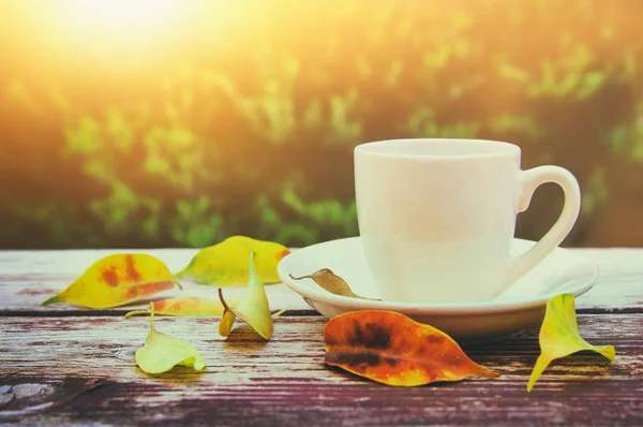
How wide does the coffee cup handle near column 556, row 229 measure? Approx. 28 mm
Sanity check: how long is the cup rim near column 401, row 153 really? Approx. 78 mm
The coffee cup handle near column 556, row 229 and the saucer rim near column 430, row 307: which is the larger item? The saucer rim
What would you say the width of the white coffee cup near column 449, row 217 is? Approx. 100 mm
Check the length of the autumn leaf near column 394, row 349. Approx. 73 mm
